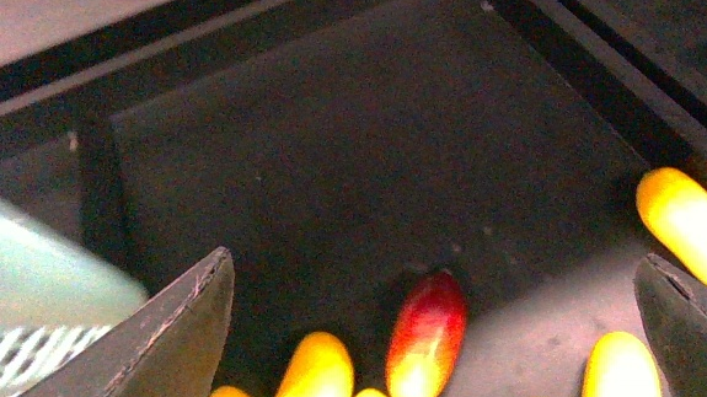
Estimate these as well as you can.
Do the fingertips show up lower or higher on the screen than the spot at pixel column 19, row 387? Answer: Higher.
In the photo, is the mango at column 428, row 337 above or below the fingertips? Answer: Below.
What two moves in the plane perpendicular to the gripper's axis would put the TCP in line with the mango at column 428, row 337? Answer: 20 mm right / 262 mm down.
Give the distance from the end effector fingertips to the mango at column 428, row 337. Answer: About 332 mm.
